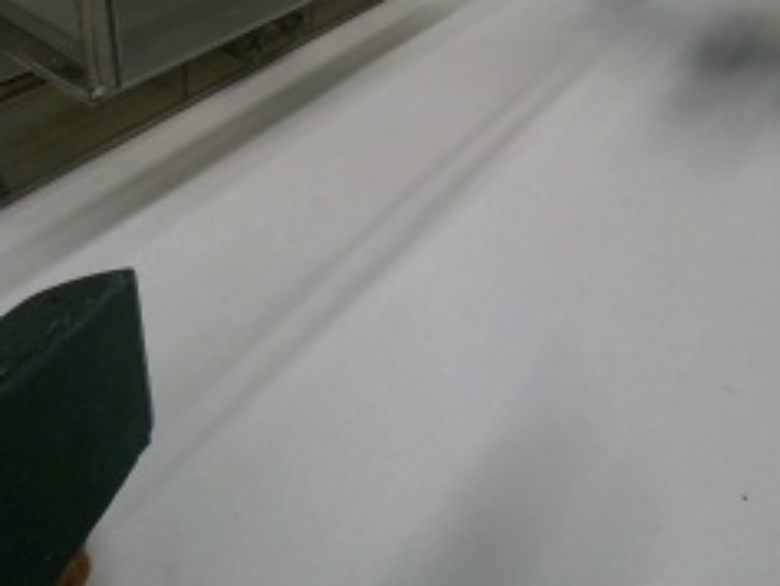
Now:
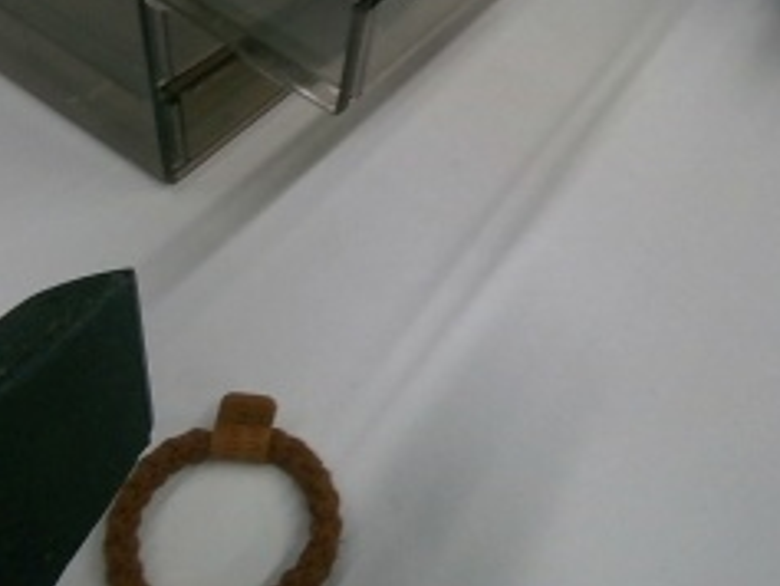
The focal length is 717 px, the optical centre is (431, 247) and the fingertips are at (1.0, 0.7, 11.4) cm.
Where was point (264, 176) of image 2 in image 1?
[96, 210]
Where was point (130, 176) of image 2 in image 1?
out of view
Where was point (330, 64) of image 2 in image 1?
[76, 39]
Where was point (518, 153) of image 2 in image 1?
[390, 192]
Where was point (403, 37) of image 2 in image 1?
[201, 32]
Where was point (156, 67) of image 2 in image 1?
out of view
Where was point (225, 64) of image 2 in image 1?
[42, 85]
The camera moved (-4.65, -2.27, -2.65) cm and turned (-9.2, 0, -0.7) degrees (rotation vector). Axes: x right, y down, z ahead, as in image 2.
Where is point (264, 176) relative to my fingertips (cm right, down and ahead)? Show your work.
Match in image 1: (96, 210)
Lens distortion: small
Corrected for the turn = (96, 210) rotated by (9.2, 0, 0.7) degrees = (90, 88)
Parallax in x = 90 − 264 = -174 px
Pixels from centre = 90 − 431 = -341 px
Depth = (focal length × move right − pixels from centre × move ahead) / parallax = (717 × (-4.65) − (-341) × (-2.65)) / (-174) = (-3334.05 − 903.65) / (-174) = -4237.7 / (-174) = 24.4 cm
Right of the camera = (x − centre x) × depth / focal length = (264 − 431) × 24.4 / 717 = -5.7 cm
Down from the camera = (y − centre y) × depth / focal length = (176 − 247) × 24.4 / 717 = -2.4 cm
From the fingertips = (right, down, depth) − fingertips = (-5.7, -2.4, 24.4) − (1.0, 0.7, 11.4) = (-6.7, -3.1, 13.0) cm
Between the fingers? no
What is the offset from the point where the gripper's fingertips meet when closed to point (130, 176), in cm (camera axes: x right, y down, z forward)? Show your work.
Match in image 1: out of view, so can't triangulate
Depth by eye ≈ 22.9 cm
Right of the camera = (x − centre x) × depth / focal length = (130 − 431) × 22.9 / 717 = -9.6 cm
Down from the camera = (y − centre y) × depth / focal length = (176 − 247) × 22.9 / 717 = -2.3 cm
From the fingertips = (right, down, depth) − fingertips = (-9.6, -2.3, 22.9) − (1.0, 0.7, 11.4) = (-10.6, -3.0, 11.5) cm
Between the fingers? no
